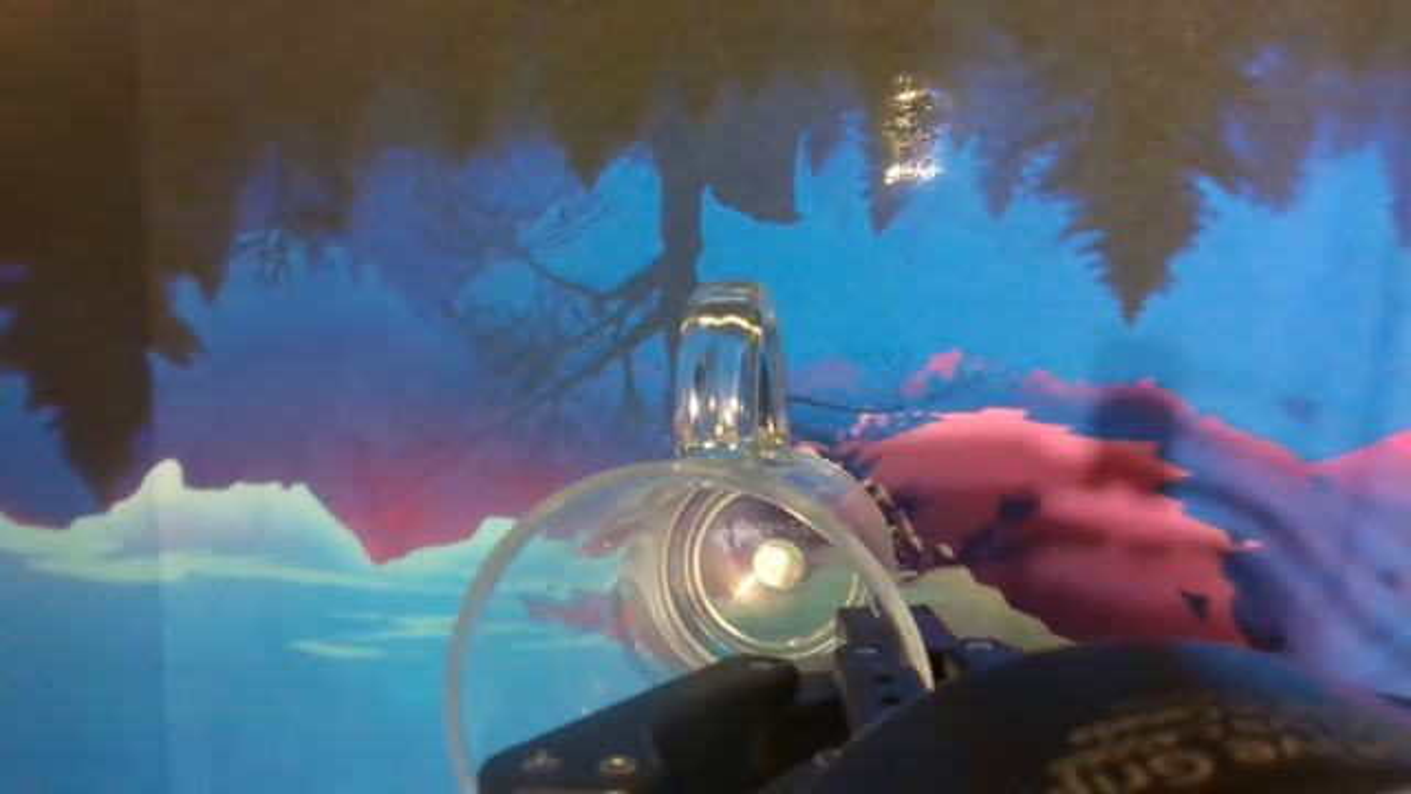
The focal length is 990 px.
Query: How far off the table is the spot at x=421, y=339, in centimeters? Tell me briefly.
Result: It's 0.0cm up.
